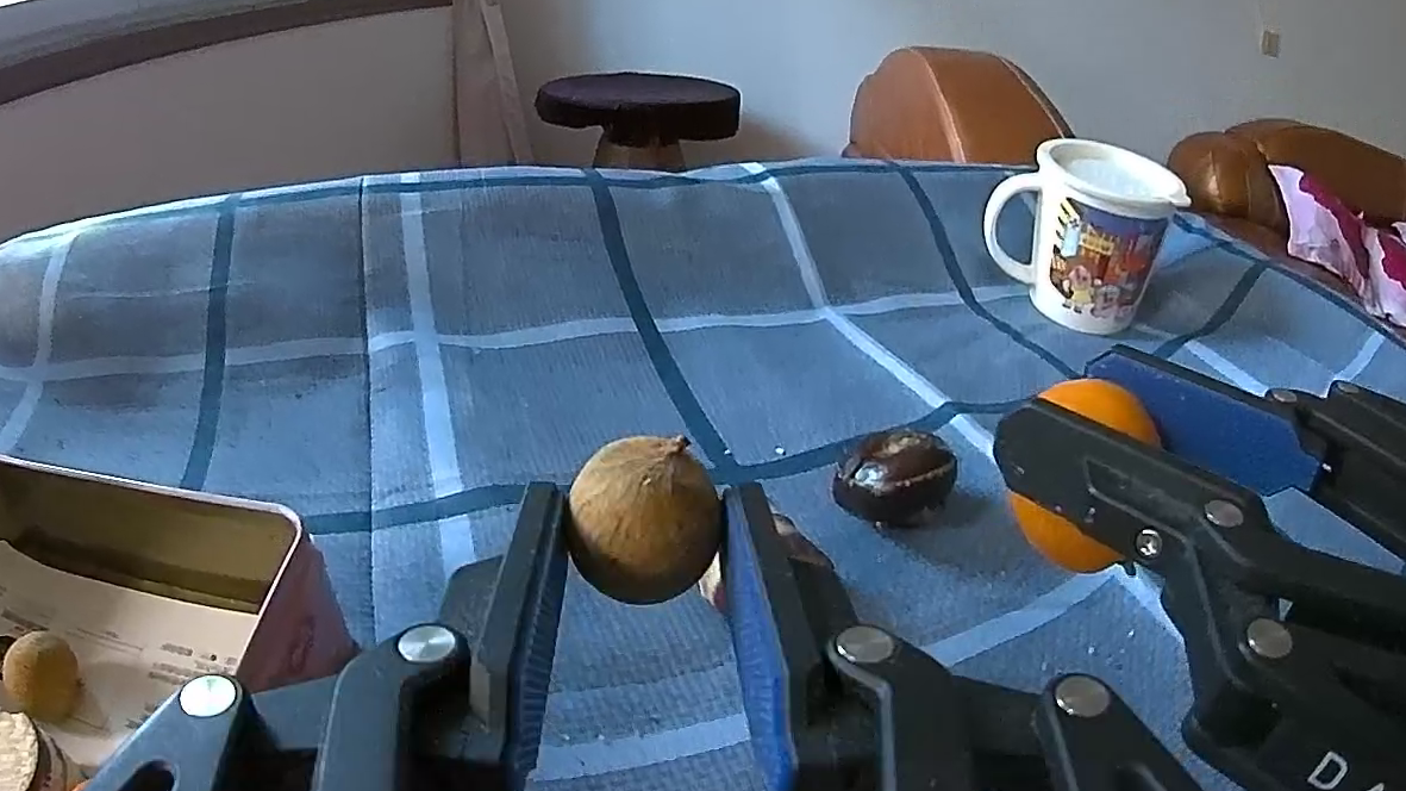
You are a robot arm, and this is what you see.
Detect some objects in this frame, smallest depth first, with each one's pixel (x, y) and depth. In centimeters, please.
dark brown chestnut: [894, 477], 23.3 cm
white printed mug: [1105, 211], 34.2 cm
brown leather sofa: [922, 103], 138.4 cm
dark round stool: [644, 119], 205.3 cm

